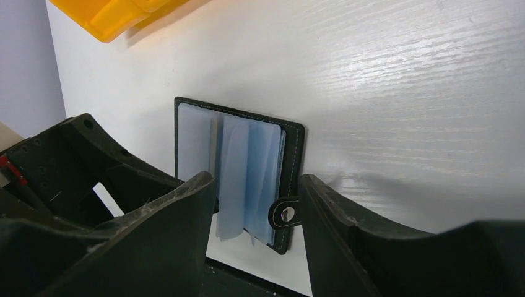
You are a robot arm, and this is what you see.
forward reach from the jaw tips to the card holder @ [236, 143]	67 mm
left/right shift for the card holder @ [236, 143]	18 mm to the left
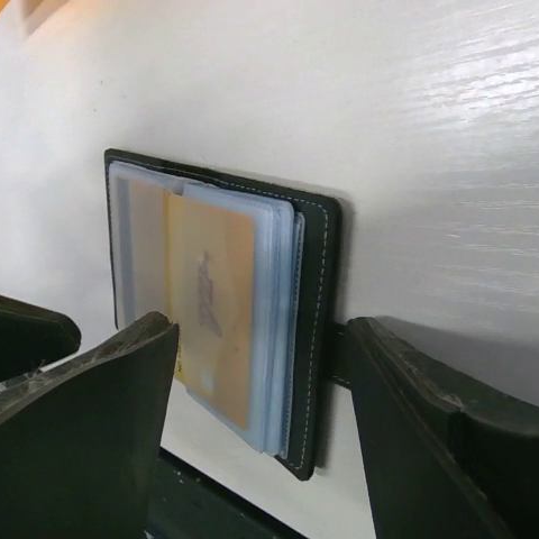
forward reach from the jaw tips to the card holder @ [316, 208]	32 mm
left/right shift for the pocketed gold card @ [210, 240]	21 mm to the left
